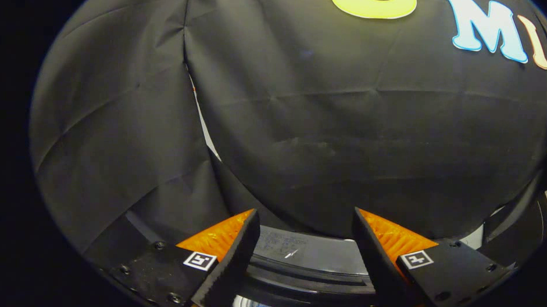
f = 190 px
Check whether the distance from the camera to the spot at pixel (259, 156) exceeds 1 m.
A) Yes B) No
B
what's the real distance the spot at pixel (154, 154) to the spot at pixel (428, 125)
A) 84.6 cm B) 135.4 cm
A
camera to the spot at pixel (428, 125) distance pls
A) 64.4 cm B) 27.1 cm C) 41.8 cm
C
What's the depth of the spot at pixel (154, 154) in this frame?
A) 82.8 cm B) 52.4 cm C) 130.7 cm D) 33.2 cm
B
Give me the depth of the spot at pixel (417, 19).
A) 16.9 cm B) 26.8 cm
B
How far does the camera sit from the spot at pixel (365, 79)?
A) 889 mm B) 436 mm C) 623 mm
B
